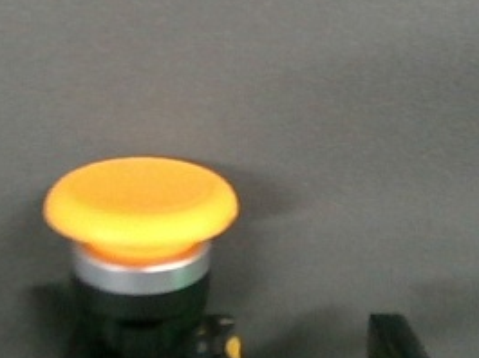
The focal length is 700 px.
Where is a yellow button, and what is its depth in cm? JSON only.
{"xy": [138, 208], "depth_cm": 14.5}
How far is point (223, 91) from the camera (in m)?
0.16
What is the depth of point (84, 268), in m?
0.15
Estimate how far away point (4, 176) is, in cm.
16.6
